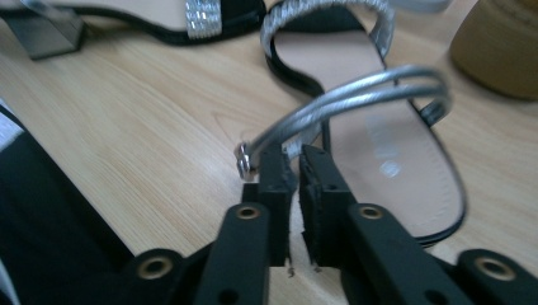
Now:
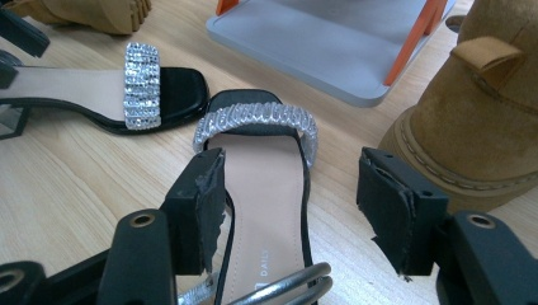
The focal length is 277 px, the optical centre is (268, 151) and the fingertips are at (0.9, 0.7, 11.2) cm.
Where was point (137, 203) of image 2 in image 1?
[205, 98]
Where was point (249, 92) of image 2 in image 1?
out of view
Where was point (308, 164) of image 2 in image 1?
[383, 52]
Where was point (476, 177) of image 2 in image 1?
out of view
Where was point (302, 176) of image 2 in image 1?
[379, 59]
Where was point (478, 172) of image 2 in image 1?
out of view
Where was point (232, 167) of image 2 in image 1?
[304, 56]
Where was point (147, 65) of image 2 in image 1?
out of view
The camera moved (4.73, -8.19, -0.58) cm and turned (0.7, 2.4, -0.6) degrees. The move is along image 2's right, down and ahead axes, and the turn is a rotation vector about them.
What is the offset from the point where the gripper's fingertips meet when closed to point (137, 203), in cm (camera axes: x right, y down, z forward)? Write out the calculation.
Match in image 1: (205, 98)
Lens distortion: small
With the camera's turn undone = (205, 98) rotated by (-0.7, -2.4, 0.6) degrees = (193, 100)
Disparity in y = 100 − 203 = -103 px
Pixels from centre = 100 − 151 = -51 px
Depth = (focal length × move down − pixels from centre × move ahead) ÷ disparity = (277 × (-8.19) − (-51) × (-0.58)) ÷ (-103) = (-2268.63 − 29.58) ÷ (-103) = -2298.21 ÷ (-103) = 22.3 cm
Right of the camera = (x − centre x) × depth ÷ focal length = (137 − 268) × 22.3 ÷ 277 = -10.5 cm
Down from the camera = (y − centre y) × depth ÷ focal length = (203 − 151) × 22.3 ÷ 277 = 4.2 cm
From the fingertips = (right, down, depth) − fingertips = (-10.5, 4.2, 22.3) − (0.9, 0.7, 11.2) = (-11.4, 3.5, 11.1) cm
Is that point where the fingertips would close? no
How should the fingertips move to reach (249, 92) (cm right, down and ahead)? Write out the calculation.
Match in image 1: out of view, so can't triangulate
Estimated depth ≈ 26.1 cm
Right of the camera = (x − centre x) × depth ÷ focal length = (249 − 268) × 26.1 ÷ 277 = -1.8 cm
Down from the camera = (y − centre y) × depth ÷ focal length = (92 − 151) × 26.1 ÷ 277 = -5.6 cm
From the fingertips = (right, down, depth) − fingertips = (-1.8, -5.6, 26.1) − (0.9, 0.7, 11.2) = (-2.7, -6.3, 14.9) cm
Is that point where the fingertips would close? no
